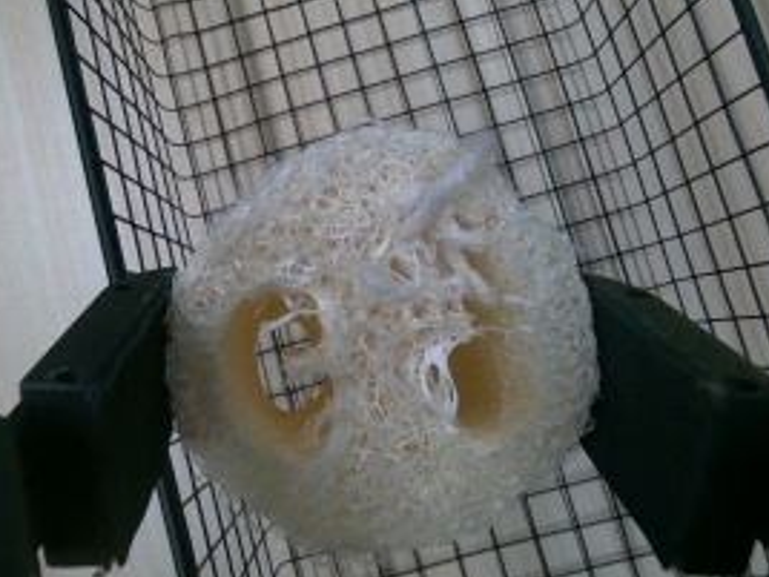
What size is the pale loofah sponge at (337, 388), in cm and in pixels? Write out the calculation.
Physical span ≈ 5.1 cm
Endpoints: (227, 489), (529, 215)
Span in the image = √((529 - 227)² + (489 - 215)²) = 408 px
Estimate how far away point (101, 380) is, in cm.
6.6
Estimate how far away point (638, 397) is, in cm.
7.6
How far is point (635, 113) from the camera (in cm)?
18.7
